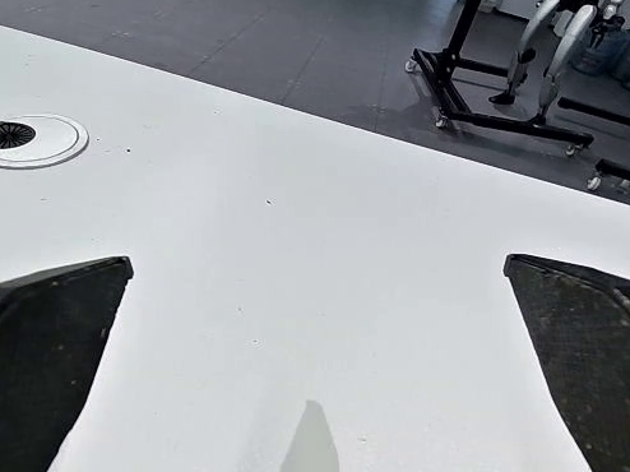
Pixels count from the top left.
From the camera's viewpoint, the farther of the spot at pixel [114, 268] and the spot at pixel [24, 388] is the spot at pixel [114, 268].
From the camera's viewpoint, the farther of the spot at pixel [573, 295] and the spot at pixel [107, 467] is the spot at pixel [107, 467].
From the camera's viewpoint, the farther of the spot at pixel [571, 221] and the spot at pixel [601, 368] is the spot at pixel [571, 221].
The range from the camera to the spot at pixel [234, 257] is 200 millimeters.
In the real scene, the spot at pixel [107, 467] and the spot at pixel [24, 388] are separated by 82 millimeters, point to point.
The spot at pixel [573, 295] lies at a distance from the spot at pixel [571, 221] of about 254 millimeters.
